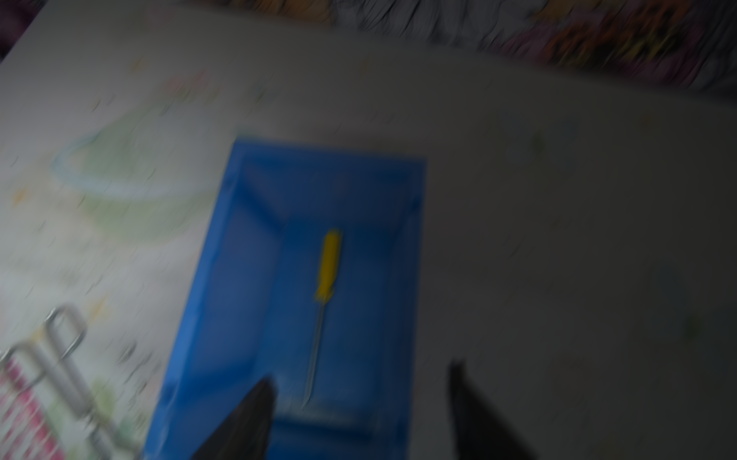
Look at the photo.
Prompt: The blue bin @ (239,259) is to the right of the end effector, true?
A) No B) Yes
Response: A

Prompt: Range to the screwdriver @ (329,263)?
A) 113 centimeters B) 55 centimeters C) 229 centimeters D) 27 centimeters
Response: D

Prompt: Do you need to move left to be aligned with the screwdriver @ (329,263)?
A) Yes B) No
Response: A

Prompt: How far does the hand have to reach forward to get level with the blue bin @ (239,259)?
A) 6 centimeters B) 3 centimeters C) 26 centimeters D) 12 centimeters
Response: D

